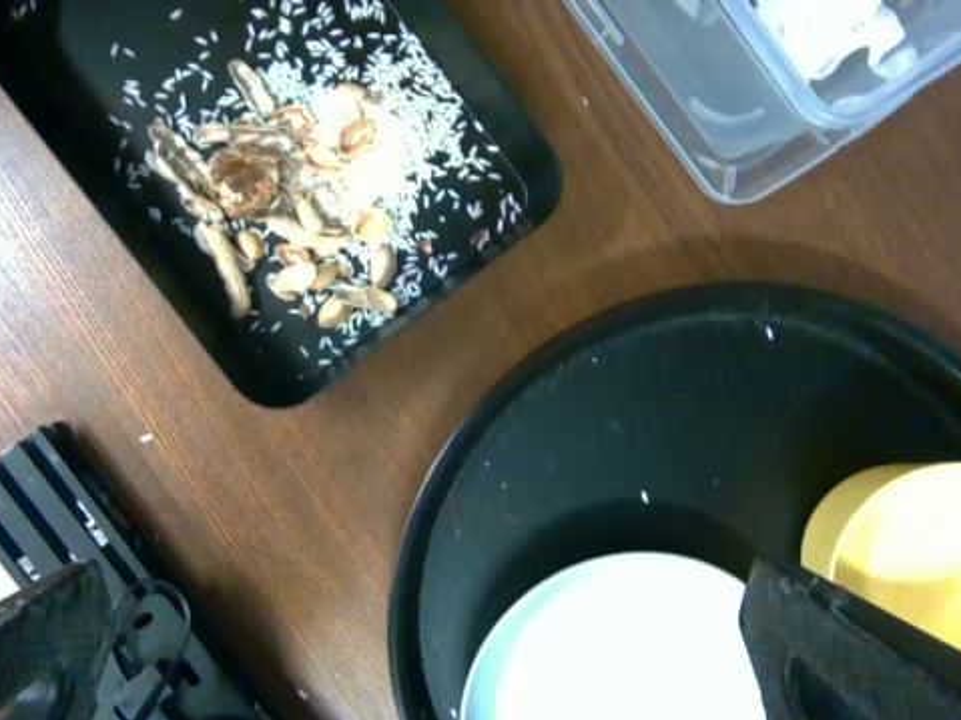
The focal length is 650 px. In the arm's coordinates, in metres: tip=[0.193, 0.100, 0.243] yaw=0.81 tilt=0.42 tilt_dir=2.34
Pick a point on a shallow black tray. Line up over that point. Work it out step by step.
Shallow black tray: pixel (727, 394)
Spot straight below the gripper: (422, 409)
Error right in the picture ≈ 0.165 m
Error up in the picture ≈ 0.009 m
Picture right, in the arm's axes = (cos(yaw), sin(yaw)) = (cos(0.81), sin(0.81)) = (0.689, 0.724)
Picture up, in the arm's axes = (-sin(yaw), cos(yaw)) = (-0.724, 0.689)
Move = error right · picture right + error up · picture up = 0.165 · (0.689, 0.724) + 0.009 · (-0.724, 0.689) = (0.107, 0.126) m
Target = tip + move = (0.193, 0.100) + (0.107, 0.126) = (0.300, 0.226) m
Distance to move = √(0.107² + 0.126²) = 0.165 m
Lined up before moving (within 0.02 m)? 0.165 ≥ 0.02, so no
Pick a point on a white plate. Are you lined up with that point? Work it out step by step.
White plate: pixel (616, 644)
Spot straight below the gripper: (422, 409)
Error right in the picture ≈ 0.109 m
Error up in the picture ≈ -0.130 m
Picture right, in the arm's axes = (cos(yaw), sin(yaw)) = (cos(0.81), sin(0.81)) = (0.689, 0.724)
Picture up, in the arm's axes = (-sin(yaw), cos(yaw)) = (-0.724, 0.689)
Move = error right · picture right + error up · picture up = 0.109 · (0.689, 0.724) + (-0.130) · (-0.724, 0.689) = (0.169, -0.011) m
Target = tip + move = (0.193, 0.100) + (0.169, -0.011) = (0.362, 0.089) m
Distance to move = √(0.169² + (-0.011)²) = 0.169 m
Lined up (within 0.02 m)? 0.169 ≥ 0.02, so no
